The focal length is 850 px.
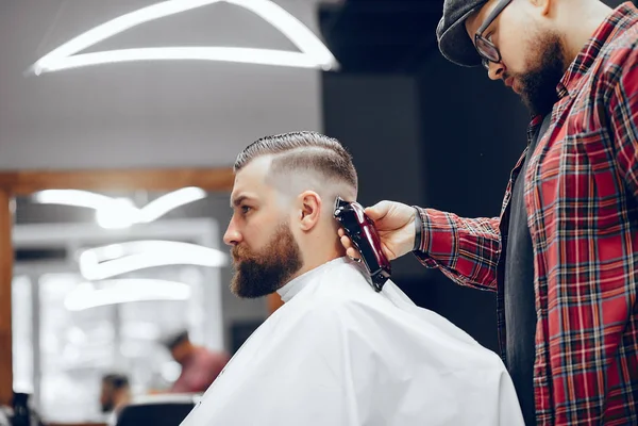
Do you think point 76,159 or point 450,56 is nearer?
point 450,56

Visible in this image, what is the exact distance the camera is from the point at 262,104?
5.09 metres

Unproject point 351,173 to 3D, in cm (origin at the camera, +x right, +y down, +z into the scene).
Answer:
(8, -10, 207)

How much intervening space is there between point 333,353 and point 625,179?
0.62 m

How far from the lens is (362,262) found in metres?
1.95

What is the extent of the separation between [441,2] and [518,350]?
2.67 meters

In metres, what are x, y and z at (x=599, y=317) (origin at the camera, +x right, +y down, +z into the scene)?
(0.49, 0.18, 1.49)

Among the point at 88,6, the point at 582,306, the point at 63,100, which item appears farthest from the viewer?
the point at 63,100

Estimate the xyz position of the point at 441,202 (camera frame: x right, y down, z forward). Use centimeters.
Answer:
(55, -5, 380)

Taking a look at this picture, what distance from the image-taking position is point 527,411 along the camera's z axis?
1677 millimetres

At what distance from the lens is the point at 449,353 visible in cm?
168

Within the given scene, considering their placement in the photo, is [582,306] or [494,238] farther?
[494,238]

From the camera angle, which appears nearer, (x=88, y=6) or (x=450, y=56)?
(x=450, y=56)

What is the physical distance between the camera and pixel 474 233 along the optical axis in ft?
7.00

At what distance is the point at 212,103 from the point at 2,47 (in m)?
1.24

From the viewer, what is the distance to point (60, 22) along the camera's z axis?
11.4ft

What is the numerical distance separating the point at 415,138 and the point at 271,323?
8.67ft

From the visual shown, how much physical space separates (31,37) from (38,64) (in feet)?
5.79

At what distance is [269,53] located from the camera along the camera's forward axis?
3406 millimetres

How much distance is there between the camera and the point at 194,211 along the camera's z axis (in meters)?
9.27

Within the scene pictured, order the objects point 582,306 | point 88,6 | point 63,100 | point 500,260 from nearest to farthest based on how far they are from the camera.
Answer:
point 582,306 → point 500,260 → point 88,6 → point 63,100

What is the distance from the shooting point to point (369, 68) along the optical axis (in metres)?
4.72

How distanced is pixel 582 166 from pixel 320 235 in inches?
25.7
